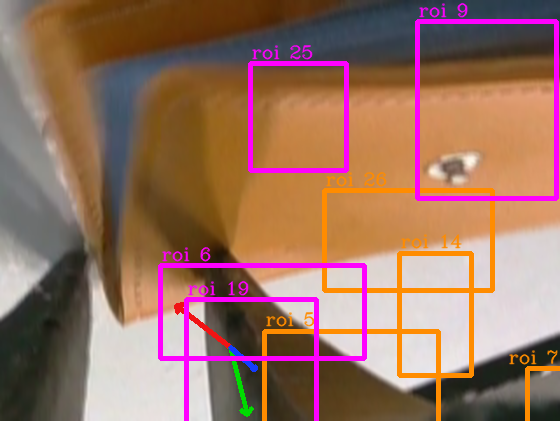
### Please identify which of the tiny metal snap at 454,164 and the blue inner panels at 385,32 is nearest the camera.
blue inner panels

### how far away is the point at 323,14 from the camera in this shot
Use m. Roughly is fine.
0.11

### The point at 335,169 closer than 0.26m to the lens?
Yes

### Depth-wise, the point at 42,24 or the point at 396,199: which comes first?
point at 42,24

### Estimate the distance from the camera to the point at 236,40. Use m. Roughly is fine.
0.11

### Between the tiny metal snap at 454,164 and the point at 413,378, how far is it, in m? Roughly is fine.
0.14

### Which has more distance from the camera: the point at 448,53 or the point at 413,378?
point at 413,378

